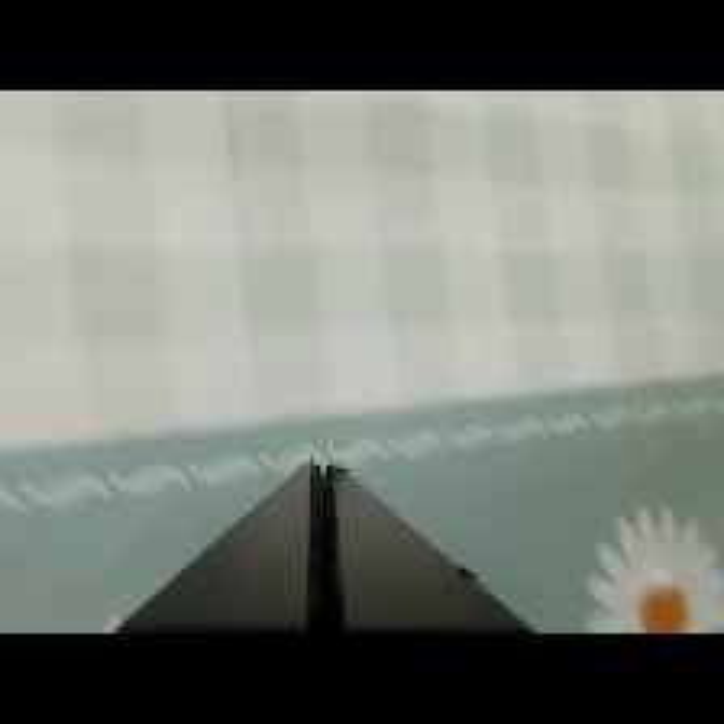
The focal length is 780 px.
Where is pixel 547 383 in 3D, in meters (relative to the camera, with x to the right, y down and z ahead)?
(0.120, 0.005, 0.442)

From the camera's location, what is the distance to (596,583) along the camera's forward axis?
436 millimetres

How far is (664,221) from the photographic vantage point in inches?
19.35

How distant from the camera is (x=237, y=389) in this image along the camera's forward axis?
36.2 cm

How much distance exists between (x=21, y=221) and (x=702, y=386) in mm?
407

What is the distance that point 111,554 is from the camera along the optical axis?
0.329 metres

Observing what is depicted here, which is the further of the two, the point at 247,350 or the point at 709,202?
the point at 709,202

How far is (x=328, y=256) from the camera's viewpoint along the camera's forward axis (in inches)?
15.31

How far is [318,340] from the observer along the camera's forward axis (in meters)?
0.383

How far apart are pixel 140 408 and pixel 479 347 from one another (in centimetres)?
18.7

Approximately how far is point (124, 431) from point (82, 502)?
1.36 inches

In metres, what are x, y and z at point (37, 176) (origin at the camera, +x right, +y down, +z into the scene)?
(-0.128, -0.084, 0.330)

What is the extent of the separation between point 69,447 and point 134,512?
0.128 ft

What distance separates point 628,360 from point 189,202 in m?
0.278

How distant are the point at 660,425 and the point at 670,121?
0.198 m

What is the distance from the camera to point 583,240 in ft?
1.518

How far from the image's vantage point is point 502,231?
17.27 inches

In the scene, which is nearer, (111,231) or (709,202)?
(111,231)

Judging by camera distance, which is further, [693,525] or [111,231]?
[693,525]

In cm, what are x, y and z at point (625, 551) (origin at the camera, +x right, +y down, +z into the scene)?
(16.6, 10.2, 44.9)

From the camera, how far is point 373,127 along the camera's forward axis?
15.99 inches
